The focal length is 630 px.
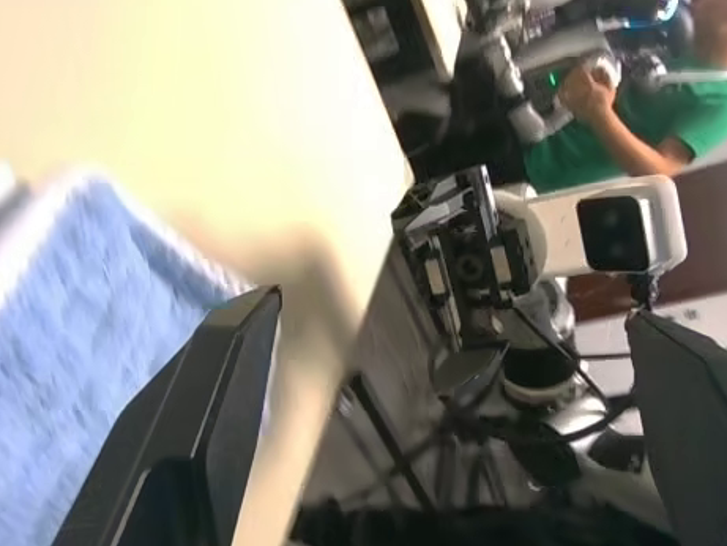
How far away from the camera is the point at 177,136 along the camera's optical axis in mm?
329

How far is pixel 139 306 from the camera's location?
0.871 ft

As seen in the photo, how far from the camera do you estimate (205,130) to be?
14.02 inches

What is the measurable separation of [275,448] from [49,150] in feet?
0.608

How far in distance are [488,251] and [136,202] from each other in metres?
0.181

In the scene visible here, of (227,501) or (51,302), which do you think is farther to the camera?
(51,302)

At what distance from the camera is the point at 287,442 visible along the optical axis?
0.355 m

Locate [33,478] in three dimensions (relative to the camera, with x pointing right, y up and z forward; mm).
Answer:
(-103, -65, 201)

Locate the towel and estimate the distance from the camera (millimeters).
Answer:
(8, 393), 201 millimeters

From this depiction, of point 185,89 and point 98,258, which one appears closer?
point 98,258

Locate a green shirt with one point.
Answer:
(699, 111)

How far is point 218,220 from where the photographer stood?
348mm

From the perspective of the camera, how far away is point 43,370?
0.214 metres

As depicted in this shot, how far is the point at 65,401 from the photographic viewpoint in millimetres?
218

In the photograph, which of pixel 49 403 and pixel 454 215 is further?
pixel 454 215

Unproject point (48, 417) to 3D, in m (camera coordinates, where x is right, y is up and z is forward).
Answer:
(-0.104, -0.048, 0.211)

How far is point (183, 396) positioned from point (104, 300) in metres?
0.172

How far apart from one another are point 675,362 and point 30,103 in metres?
0.244

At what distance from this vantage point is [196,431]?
84 mm
